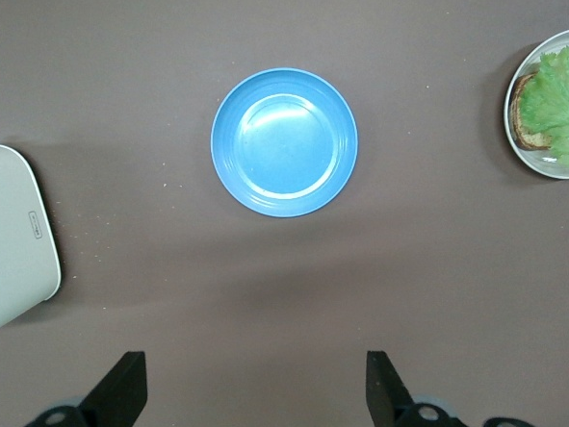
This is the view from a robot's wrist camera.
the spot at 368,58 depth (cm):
50.9
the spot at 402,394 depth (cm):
11.5
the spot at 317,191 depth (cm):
52.7
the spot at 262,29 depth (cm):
49.9
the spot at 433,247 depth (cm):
55.9
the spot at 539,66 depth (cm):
47.9
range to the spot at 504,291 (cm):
57.5
